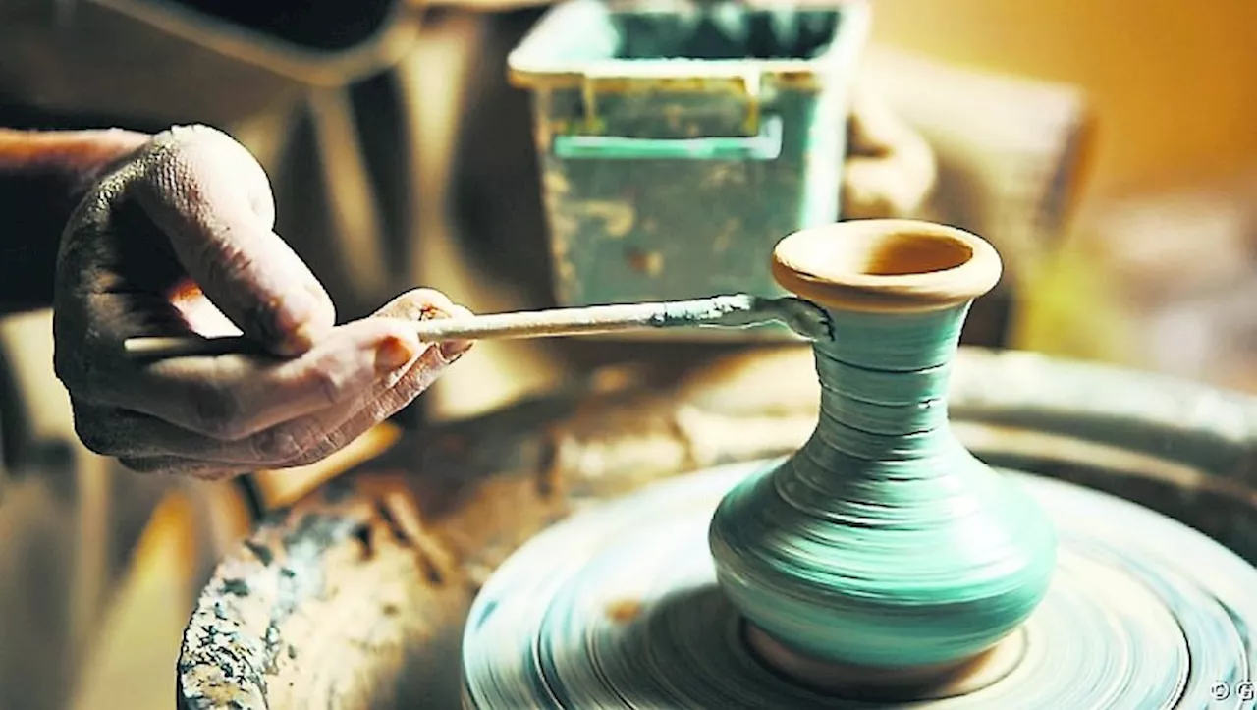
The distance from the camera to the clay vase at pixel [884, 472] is 59.8 cm.
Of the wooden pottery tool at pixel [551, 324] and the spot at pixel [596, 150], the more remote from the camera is the spot at pixel [596, 150].
